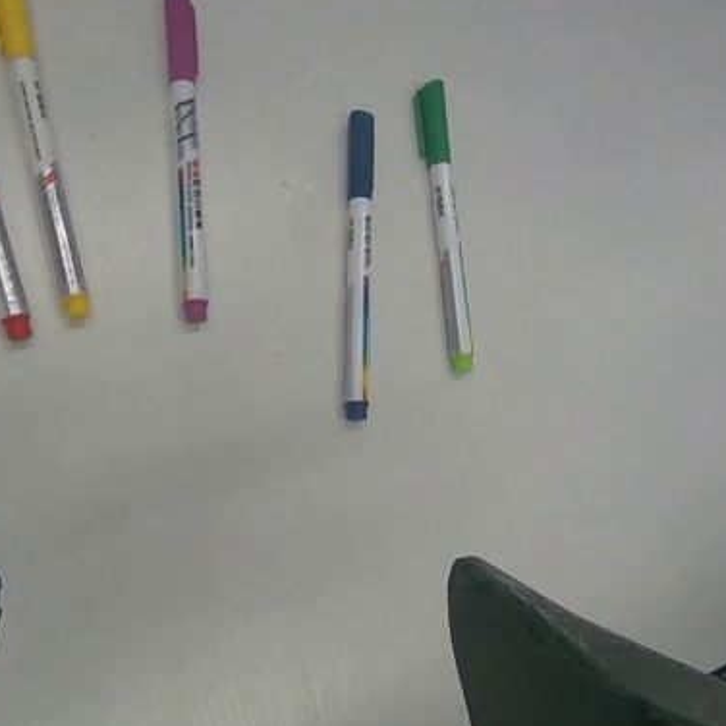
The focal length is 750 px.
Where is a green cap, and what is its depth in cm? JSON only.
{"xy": [429, 103], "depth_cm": 35.6}
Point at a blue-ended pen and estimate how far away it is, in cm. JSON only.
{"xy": [356, 394], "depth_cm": 32.3}
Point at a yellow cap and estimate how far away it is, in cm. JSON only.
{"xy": [12, 47], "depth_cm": 28.0}
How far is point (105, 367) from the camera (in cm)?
28.9
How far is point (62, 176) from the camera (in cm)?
29.0
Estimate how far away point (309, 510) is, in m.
0.317
